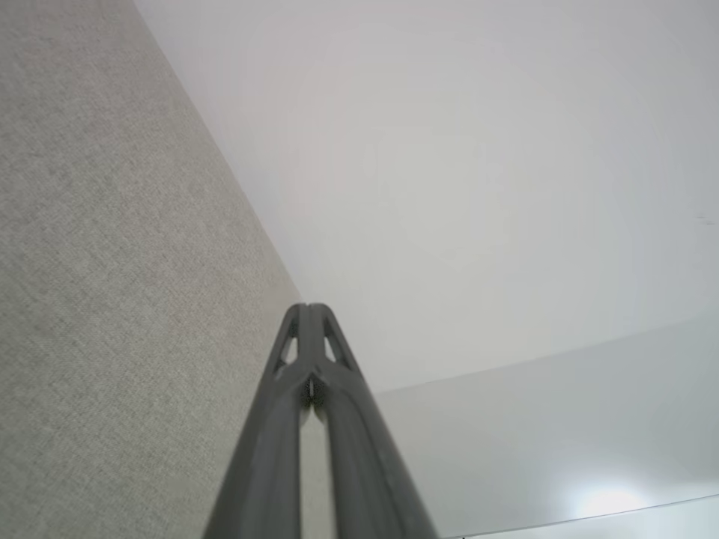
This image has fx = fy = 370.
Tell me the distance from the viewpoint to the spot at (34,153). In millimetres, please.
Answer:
154
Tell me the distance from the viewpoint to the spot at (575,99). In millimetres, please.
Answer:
471
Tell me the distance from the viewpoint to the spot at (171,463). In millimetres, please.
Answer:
184
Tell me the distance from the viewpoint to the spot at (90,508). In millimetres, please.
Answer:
140
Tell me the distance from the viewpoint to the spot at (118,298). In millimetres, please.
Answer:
179
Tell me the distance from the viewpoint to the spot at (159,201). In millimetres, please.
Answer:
236
